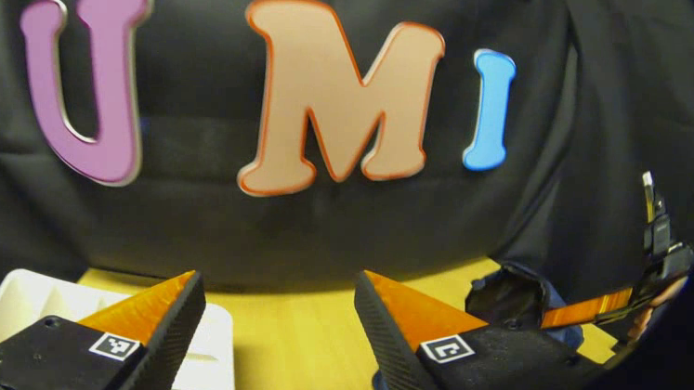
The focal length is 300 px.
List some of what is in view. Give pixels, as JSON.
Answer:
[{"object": "white bookshelf", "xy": [211, 371]}]

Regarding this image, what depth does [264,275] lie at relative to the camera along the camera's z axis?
574mm

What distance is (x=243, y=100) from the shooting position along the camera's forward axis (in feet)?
1.22

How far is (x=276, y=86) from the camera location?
368 mm

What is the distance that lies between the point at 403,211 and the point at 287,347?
0.37 meters

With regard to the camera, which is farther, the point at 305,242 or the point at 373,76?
the point at 305,242

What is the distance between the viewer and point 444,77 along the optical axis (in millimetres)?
509

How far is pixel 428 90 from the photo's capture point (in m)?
0.50

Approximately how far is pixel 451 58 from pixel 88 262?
917mm

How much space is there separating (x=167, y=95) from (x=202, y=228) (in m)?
0.26

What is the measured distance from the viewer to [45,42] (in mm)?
201

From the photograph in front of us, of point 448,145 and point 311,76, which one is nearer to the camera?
point 311,76

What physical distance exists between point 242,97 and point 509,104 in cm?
61.9

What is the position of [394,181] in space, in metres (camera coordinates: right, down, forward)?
(0.090, -0.027, 0.559)

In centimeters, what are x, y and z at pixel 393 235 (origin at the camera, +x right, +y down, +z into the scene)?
(10.0, 9.9, 62.7)

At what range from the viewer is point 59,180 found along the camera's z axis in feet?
1.07

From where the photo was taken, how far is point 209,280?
0.55 meters

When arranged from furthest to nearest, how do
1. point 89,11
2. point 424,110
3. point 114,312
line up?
point 424,110, point 89,11, point 114,312
